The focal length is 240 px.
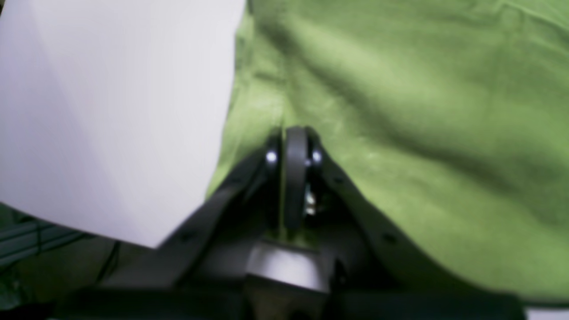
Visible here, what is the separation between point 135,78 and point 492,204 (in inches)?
7.78

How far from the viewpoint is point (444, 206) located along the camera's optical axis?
12.0cm

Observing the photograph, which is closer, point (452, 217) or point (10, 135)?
point (452, 217)

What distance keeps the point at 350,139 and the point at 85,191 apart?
0.161 meters

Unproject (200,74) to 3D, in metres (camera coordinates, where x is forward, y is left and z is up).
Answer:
(0.122, 0.045, 0.044)

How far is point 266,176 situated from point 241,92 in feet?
0.169

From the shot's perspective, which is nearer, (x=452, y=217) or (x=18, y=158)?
(x=452, y=217)

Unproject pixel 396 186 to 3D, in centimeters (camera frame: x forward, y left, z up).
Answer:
(12.2, -5.4, -1.2)

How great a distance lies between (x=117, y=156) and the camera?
13.9cm

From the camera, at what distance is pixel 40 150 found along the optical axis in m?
0.153

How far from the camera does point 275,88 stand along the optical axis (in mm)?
122

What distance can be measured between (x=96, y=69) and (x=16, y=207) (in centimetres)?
11.9

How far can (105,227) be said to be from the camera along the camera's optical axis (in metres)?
0.146

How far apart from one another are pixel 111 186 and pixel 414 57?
0.184m

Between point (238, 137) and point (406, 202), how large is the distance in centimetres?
9.0

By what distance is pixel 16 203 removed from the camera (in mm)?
164

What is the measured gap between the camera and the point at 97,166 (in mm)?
143

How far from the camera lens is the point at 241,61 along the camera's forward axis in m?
0.120

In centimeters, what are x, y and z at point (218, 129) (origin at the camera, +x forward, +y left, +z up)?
(12.3, 3.6, 1.7)

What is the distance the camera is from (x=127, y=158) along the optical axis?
5.40 inches
